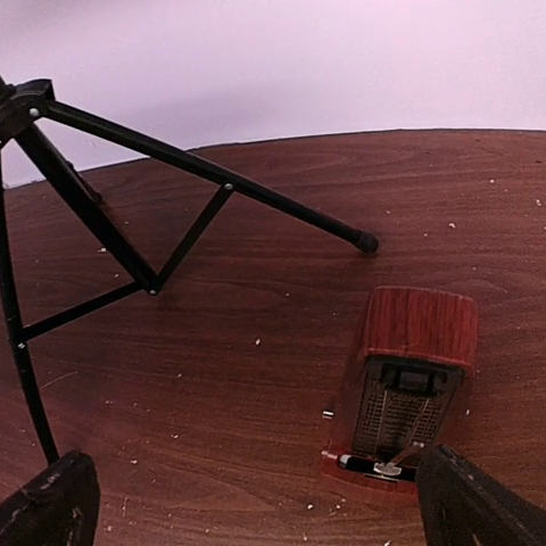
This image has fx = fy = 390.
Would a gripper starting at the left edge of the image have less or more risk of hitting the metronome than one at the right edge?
Less.

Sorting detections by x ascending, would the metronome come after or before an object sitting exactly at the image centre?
After.

